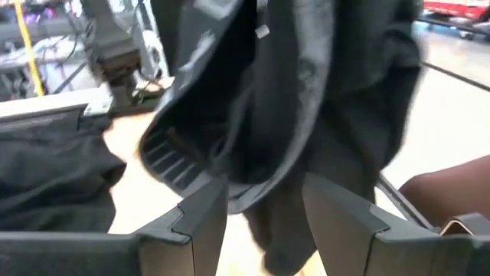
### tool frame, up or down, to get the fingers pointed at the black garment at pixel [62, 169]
Down.

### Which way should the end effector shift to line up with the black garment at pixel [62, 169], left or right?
Left.

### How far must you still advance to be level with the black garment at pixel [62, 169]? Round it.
Roughly 18 centimeters.

